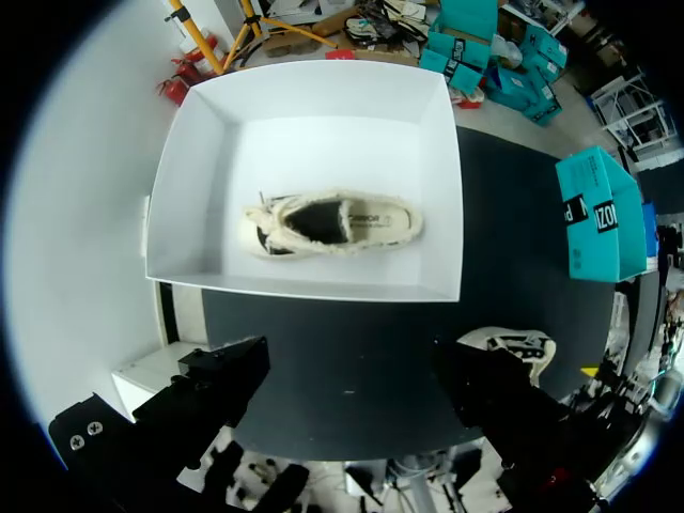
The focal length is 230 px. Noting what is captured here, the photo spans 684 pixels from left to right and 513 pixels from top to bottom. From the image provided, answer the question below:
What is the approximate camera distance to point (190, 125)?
0.240m

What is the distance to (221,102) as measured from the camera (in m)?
0.264

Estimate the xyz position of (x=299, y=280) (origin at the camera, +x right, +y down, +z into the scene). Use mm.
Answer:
(-74, 27, 337)

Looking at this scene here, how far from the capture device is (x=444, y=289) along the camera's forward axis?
239 mm

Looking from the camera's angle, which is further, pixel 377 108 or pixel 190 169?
pixel 377 108

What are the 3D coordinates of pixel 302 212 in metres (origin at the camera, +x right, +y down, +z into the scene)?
(-0.056, -0.062, 0.270)

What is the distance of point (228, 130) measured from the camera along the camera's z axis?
0.338 m

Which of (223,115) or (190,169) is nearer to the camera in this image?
(190,169)

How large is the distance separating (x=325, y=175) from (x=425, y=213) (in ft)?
0.545

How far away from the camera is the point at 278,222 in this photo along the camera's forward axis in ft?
0.838

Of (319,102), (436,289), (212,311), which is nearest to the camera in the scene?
(436,289)

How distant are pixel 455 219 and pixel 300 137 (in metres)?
0.285

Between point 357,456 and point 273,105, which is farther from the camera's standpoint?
point 357,456

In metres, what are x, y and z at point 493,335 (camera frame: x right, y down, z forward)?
(0.249, 0.124, 0.320)

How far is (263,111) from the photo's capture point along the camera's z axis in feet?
1.029

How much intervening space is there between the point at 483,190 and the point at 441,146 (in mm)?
168

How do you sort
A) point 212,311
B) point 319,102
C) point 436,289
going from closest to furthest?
point 436,289 → point 319,102 → point 212,311

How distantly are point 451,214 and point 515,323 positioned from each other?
30.4 cm

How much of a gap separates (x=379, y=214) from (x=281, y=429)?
0.441 meters

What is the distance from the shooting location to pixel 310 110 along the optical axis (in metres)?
0.321

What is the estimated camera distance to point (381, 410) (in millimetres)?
348

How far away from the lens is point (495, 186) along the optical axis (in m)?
0.346

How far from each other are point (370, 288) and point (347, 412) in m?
0.244
